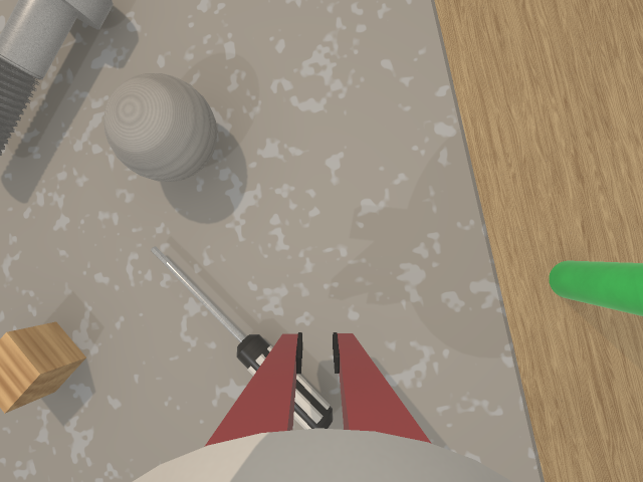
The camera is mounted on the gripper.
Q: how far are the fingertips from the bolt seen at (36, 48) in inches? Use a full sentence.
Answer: The straight-line distance between the gripper tips and the bolt seen at (36, 48) is 7.0 in.
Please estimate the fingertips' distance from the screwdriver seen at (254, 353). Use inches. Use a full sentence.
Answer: From the end effector fingertips to the screwdriver seen at (254, 353) it is 1.2 in.
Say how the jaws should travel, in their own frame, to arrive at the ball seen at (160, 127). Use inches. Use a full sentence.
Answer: My fingers reach the ball seen at (160, 127) once I move 2.2 in left, 3.0 in up and 0.8 in forward.
